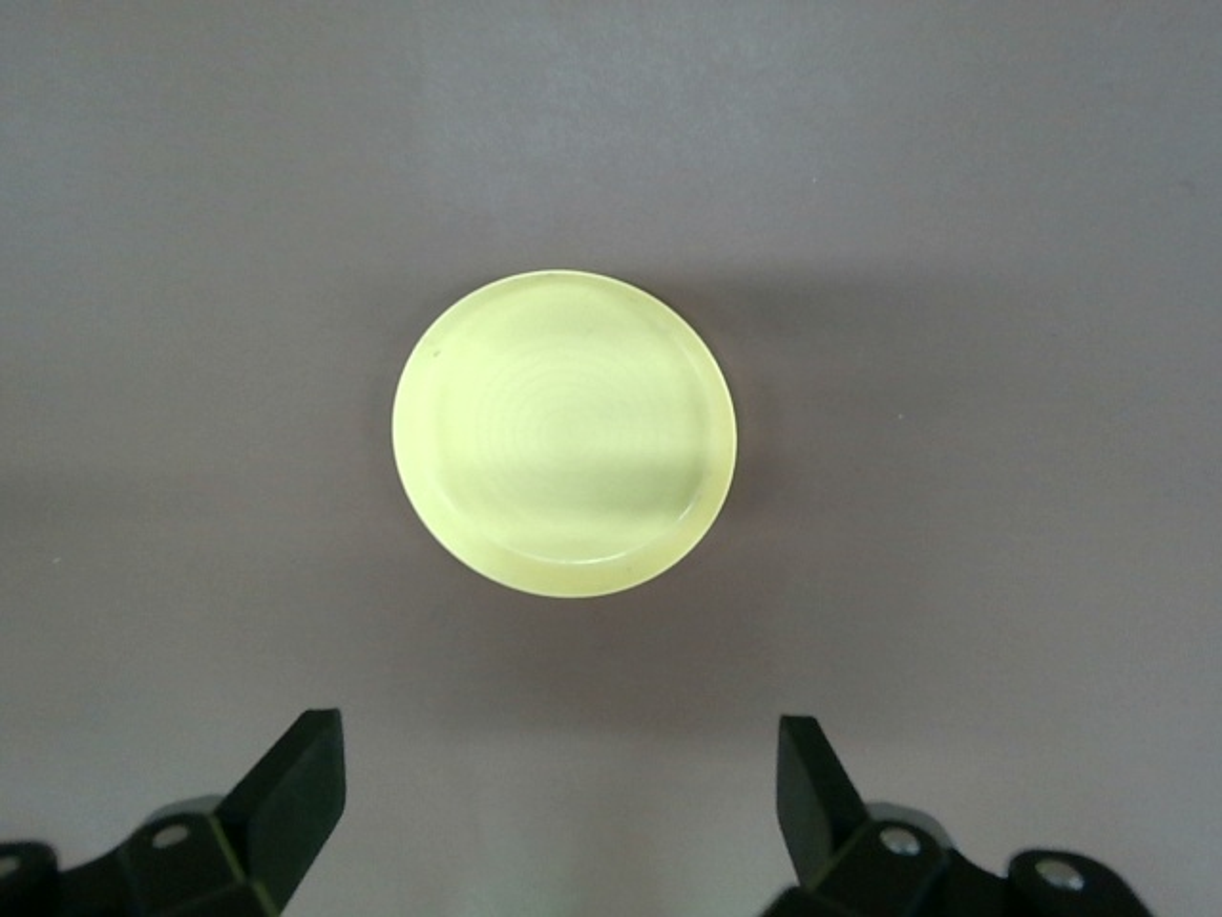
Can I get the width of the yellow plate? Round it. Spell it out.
Eighteen centimetres
